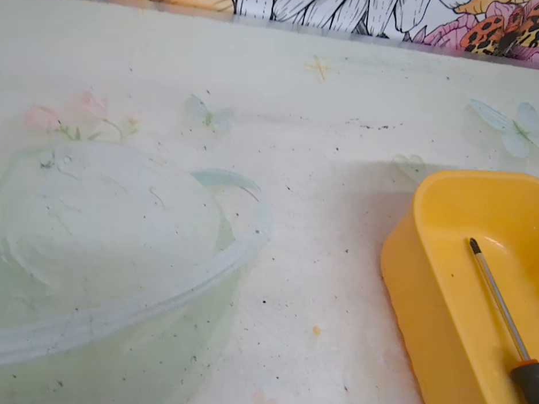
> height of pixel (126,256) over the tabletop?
0.0 in
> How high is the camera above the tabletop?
9.4 in
